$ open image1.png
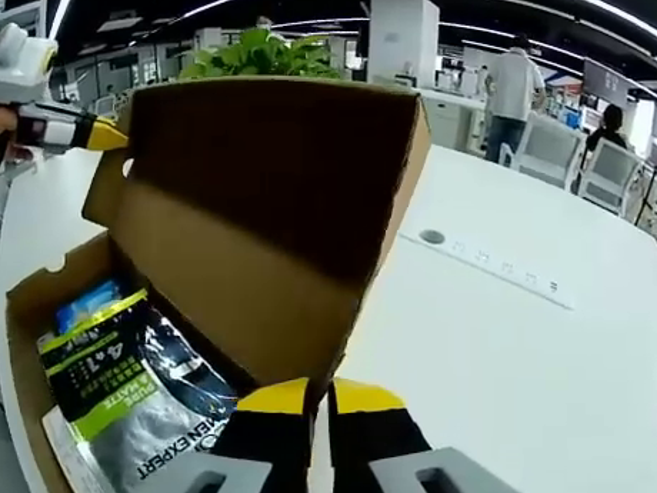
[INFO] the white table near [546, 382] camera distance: 23.3 centimetres
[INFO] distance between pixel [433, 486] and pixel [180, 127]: 26.3 centimetres
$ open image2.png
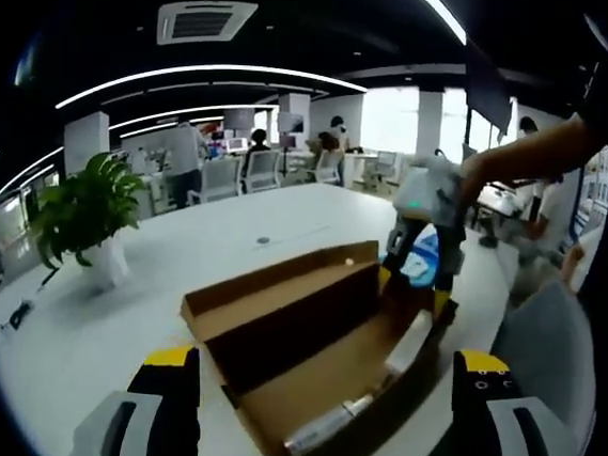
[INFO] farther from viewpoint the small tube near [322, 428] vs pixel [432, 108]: Pixel [432, 108]
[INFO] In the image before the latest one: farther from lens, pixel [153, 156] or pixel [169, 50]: Pixel [169, 50]
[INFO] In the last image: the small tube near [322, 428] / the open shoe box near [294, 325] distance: 14.2 centimetres
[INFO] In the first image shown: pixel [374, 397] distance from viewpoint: 9.3 centimetres
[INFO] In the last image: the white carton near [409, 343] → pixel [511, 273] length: 50.9 centimetres
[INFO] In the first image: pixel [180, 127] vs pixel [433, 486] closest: Pixel [433, 486]
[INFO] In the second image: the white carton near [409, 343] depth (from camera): 22.2 centimetres
